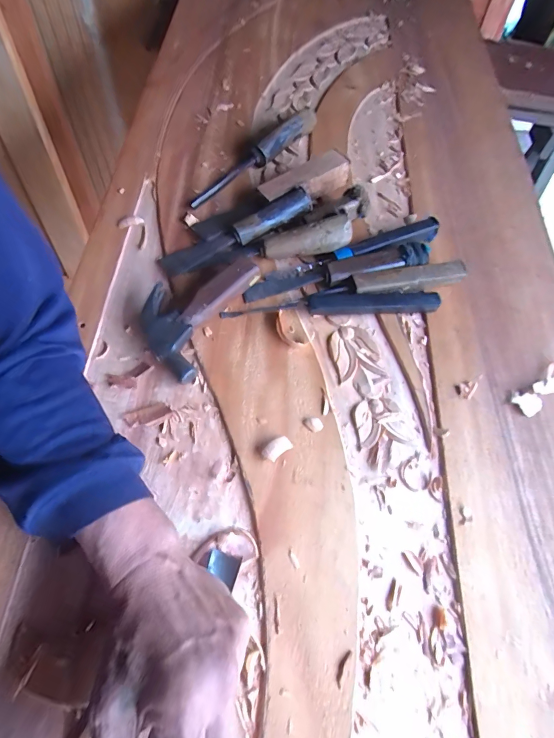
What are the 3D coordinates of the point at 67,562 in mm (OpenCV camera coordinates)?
(-171, 158, 310)

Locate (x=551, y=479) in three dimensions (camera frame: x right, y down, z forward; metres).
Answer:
(0.261, 0.106, 0.361)

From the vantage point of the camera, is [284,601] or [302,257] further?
[302,257]

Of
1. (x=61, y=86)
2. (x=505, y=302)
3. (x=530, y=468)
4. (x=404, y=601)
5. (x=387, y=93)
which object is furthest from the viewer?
(x=61, y=86)

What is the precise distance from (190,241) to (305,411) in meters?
0.254

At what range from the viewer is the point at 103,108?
1.038 m

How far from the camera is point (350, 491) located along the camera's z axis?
34.9 centimetres

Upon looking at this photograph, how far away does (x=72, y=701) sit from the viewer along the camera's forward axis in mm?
274

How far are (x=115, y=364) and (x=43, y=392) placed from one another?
0.104 m

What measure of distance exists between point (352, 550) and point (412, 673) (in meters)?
0.095

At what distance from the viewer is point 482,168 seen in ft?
1.831

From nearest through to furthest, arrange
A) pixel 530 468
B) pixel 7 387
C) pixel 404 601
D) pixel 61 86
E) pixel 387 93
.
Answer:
pixel 7 387 → pixel 404 601 → pixel 530 468 → pixel 387 93 → pixel 61 86

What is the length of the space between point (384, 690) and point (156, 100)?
754 millimetres

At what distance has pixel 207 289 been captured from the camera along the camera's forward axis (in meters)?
0.409

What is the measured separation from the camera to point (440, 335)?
421mm

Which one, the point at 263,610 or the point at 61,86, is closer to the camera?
the point at 263,610

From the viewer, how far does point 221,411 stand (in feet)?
1.242

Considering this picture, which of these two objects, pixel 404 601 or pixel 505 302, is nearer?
pixel 404 601

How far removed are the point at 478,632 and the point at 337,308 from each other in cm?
32.1

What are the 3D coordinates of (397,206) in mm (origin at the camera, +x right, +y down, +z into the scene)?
(165, -222, 518)

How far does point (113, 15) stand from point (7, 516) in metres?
1.123

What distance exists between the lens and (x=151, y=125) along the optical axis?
55.0cm

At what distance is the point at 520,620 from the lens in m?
0.312
